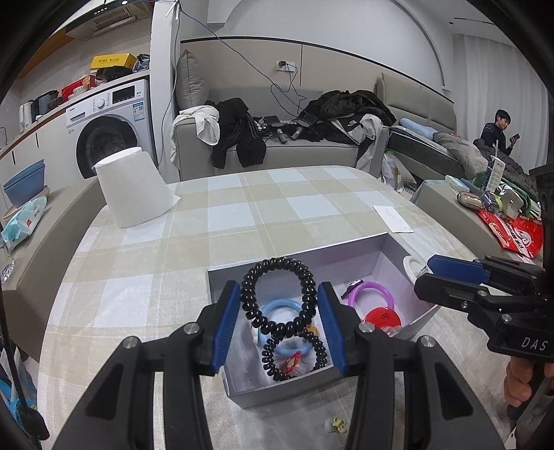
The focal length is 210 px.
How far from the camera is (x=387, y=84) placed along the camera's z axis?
1541mm

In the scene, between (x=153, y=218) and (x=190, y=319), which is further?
(x=153, y=218)

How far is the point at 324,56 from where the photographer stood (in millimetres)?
1371

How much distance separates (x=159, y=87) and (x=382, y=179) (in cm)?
162.7

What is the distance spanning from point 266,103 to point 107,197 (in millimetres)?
1495

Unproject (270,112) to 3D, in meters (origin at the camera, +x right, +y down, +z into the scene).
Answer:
(-0.051, -0.951, 1.444)

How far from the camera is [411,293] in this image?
17.4 centimetres

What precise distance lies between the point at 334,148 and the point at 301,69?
94.4cm

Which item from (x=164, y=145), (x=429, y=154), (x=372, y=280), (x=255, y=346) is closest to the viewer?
(x=255, y=346)

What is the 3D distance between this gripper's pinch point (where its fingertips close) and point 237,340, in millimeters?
78

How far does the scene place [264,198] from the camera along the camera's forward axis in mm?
385

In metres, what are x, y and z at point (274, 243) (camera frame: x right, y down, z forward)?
(-0.004, 0.010, 0.283)

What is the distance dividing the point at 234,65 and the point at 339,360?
6.071 ft

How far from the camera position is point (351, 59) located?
55.82 inches

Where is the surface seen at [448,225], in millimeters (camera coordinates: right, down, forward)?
(354, -21, 335)

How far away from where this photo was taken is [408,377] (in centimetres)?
5.7

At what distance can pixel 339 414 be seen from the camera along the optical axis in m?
0.116

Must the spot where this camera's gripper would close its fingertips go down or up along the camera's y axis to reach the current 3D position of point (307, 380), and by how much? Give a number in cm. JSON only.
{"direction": "down", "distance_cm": 4.9}

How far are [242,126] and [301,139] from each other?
0.360 m

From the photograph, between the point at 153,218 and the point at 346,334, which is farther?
the point at 153,218

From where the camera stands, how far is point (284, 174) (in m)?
0.486

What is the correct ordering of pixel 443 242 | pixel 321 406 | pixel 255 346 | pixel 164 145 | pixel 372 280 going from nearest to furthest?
pixel 321 406
pixel 255 346
pixel 372 280
pixel 443 242
pixel 164 145

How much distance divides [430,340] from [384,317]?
11.5 cm

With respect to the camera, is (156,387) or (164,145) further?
(164,145)

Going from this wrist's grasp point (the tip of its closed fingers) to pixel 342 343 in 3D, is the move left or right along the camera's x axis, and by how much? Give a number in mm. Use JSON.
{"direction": "right", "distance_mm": 25}

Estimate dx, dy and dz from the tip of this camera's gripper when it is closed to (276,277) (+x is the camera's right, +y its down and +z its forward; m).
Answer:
(0.000, 0.002, 0.054)

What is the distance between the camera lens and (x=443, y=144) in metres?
1.333
